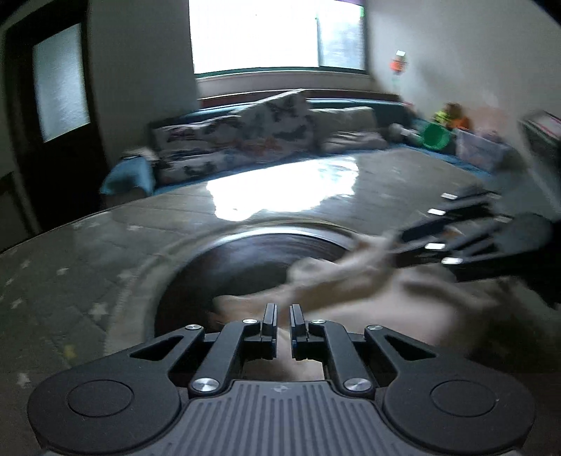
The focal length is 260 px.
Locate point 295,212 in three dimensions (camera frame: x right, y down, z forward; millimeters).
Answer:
(18, -52, 381)

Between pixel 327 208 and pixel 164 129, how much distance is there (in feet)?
5.178

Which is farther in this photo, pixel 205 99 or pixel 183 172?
pixel 205 99

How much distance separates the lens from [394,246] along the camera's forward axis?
25.0 cm

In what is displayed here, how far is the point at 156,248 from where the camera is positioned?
32.4cm

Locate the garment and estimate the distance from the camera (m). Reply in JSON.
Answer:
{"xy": [350, 283], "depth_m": 0.226}

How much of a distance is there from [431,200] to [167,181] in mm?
1433

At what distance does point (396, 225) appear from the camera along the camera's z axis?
340 mm

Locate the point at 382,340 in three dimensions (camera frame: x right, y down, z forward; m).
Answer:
(0.036, 0.034, 0.086)

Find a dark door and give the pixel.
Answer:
(59, 91)

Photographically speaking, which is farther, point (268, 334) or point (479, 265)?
point (479, 265)

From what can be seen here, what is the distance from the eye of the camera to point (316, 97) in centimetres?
214.5

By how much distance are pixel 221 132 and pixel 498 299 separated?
1.741 metres

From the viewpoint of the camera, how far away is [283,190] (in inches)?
17.47

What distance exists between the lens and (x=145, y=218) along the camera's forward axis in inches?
15.64

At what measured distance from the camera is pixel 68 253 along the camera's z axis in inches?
12.80

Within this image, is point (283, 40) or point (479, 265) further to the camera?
point (283, 40)

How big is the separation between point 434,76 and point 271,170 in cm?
249.3

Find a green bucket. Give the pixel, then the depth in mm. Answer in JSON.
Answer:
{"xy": [434, 135], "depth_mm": 1850}

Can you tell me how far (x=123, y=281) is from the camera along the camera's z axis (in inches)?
10.65
